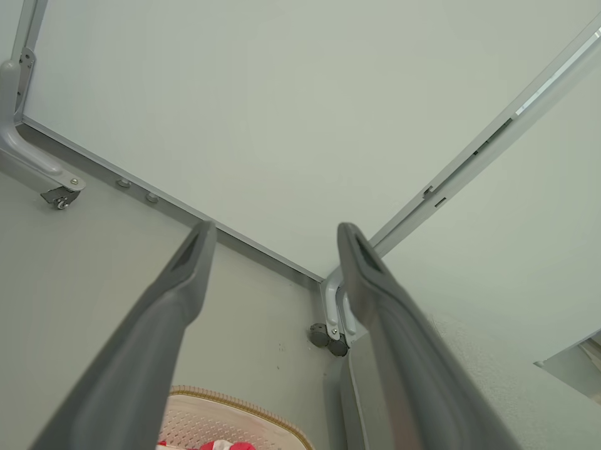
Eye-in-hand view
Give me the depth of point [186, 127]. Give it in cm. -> 68.7 centimetres
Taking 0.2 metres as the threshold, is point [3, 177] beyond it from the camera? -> yes
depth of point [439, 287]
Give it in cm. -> 102.6 centimetres
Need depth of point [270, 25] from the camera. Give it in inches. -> 23.3 inches
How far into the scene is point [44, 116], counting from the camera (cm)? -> 64.0 centimetres
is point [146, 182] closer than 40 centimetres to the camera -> no
